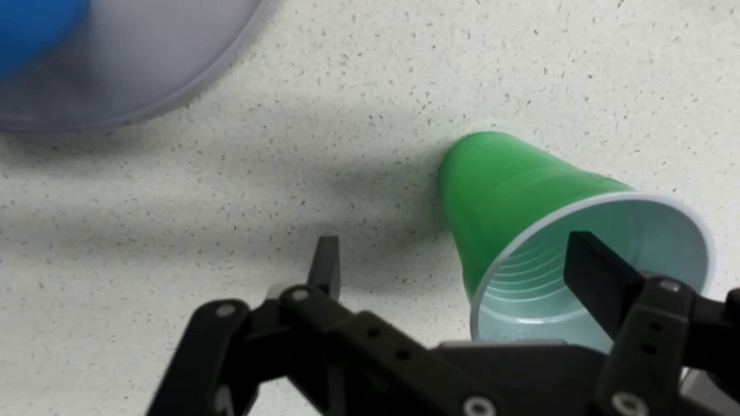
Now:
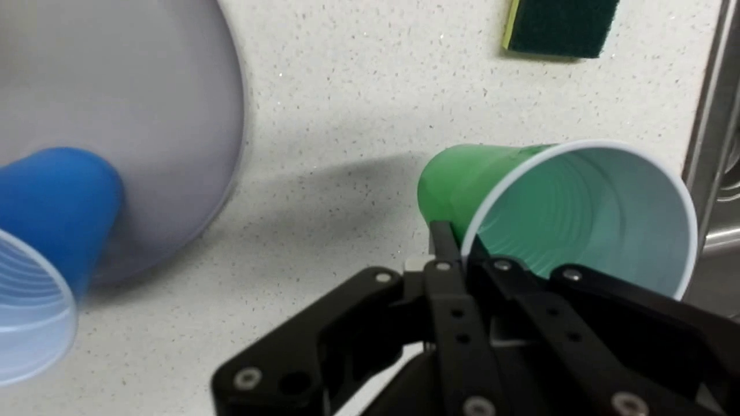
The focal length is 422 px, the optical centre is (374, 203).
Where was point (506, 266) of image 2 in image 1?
on the gripper
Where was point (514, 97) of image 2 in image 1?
[653, 21]
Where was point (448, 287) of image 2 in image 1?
on the gripper
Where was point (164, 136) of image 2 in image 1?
out of view
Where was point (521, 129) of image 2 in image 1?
[645, 70]
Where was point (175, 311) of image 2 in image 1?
[130, 204]
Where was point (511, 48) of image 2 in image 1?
out of view
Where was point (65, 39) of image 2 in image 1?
out of view
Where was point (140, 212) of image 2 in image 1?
[106, 42]
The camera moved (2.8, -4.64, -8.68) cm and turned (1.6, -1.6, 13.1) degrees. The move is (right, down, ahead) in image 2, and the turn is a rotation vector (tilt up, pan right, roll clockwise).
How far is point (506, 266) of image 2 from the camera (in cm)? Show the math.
In image 1: it moves with the camera, so can't triangulate
Depth by eye ≈ 12.9 cm
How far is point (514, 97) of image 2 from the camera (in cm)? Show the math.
In image 1: (653, 21)
Lens distortion: small
Without the rotation = (653, 21) rotated by (-1.6, 1.6, -13.1) degrees = (618, -28)
Shift in y = -28 - 97 = -125 px
Pixels from centre = -28 - 203 = -231 px
Depth = (focal length × move down - pixels from centre × move ahead) / shift = (422 × (-4.64) - (-231) × (-8.68)) / (-125) = (-1958.08 - 2005.08) / (-125) = -3963.16 / (-125) = 31.7 cm
